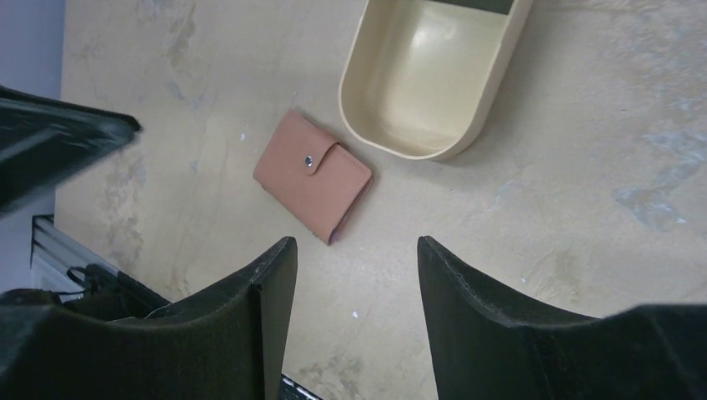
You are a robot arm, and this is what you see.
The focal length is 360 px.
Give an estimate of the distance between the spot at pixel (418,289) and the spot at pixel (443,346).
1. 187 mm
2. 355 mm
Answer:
1
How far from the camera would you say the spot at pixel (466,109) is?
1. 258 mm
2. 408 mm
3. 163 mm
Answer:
1
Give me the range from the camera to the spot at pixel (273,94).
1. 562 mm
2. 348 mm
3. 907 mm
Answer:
2
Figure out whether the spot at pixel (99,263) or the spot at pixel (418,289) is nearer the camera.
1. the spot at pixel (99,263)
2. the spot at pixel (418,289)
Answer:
2
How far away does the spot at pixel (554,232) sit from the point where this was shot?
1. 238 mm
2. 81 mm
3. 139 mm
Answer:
1
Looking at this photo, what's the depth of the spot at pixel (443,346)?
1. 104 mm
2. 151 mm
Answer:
1
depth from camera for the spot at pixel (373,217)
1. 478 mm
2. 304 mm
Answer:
2
